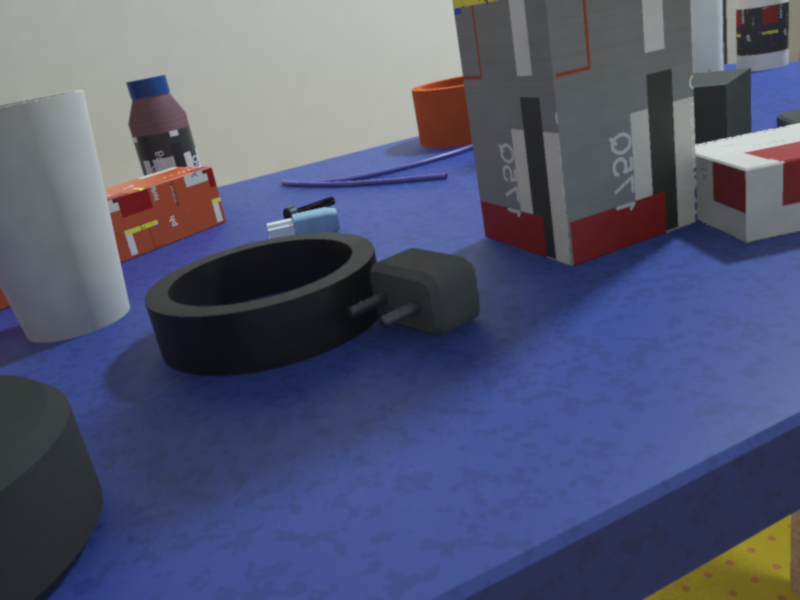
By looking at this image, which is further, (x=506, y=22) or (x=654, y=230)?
(x=654, y=230)

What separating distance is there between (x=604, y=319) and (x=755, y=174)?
94 mm

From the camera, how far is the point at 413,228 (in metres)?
0.409

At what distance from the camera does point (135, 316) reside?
351mm

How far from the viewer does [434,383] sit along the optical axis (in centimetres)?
23.5

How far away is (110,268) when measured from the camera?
34.4 centimetres

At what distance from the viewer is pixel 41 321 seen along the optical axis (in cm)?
33.3

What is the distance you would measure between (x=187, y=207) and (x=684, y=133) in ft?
1.013

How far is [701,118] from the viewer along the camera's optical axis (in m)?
0.383

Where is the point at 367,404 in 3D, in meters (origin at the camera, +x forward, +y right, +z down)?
(0.230, -0.010, 0.032)

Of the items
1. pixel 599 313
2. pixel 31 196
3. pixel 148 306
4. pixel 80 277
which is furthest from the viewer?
pixel 80 277

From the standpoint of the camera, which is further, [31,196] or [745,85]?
[745,85]

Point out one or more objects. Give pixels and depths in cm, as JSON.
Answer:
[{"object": "plug", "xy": [422, 292], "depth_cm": 26.0}]

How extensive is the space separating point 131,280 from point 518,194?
221 millimetres

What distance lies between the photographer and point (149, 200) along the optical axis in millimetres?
461

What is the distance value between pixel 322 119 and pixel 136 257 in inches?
20.35

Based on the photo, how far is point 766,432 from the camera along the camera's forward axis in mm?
182

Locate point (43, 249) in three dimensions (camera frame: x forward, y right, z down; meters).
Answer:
(0.319, -0.154, -0.022)
